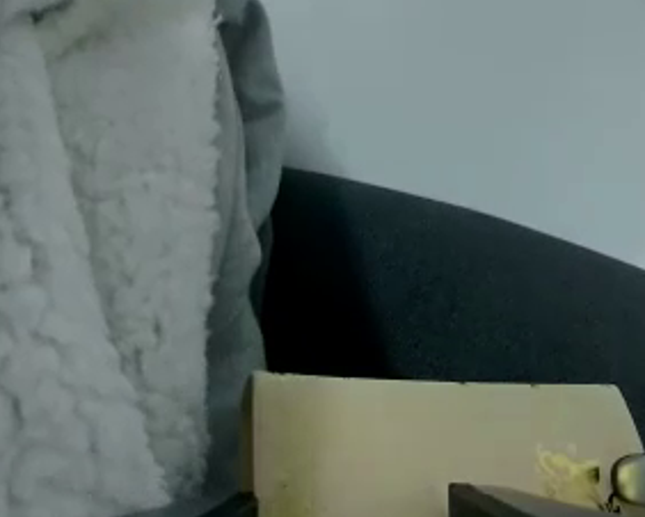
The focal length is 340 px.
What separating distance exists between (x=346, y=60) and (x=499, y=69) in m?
0.140

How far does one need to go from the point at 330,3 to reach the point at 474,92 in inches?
6.43

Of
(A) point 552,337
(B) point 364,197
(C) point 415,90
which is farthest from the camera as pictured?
(C) point 415,90

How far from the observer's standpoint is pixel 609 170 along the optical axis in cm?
25.8

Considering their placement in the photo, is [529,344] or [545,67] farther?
[545,67]

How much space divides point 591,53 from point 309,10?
0.266 meters

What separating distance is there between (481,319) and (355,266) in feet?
0.308

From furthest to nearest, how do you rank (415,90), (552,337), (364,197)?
(415,90)
(364,197)
(552,337)

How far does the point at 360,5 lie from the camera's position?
30.3cm

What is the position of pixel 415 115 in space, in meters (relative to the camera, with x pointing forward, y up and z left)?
(0.304, 0.133, -0.082)

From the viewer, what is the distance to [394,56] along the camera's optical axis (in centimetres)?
30.1

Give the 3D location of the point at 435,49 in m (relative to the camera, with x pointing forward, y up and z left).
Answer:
(0.290, 0.195, -0.098)

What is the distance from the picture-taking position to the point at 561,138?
269 mm

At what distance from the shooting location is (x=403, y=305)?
0.736ft

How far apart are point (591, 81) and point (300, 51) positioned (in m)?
0.273

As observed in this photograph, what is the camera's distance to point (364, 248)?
243 millimetres

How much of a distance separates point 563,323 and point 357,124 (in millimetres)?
245

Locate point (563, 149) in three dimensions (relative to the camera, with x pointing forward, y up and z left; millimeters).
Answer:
(269, 106, -213)

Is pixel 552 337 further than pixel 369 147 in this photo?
No

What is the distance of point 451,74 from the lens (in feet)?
0.950

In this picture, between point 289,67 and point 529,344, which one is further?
point 289,67

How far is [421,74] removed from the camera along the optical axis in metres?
0.297

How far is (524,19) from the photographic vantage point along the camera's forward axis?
0.857ft
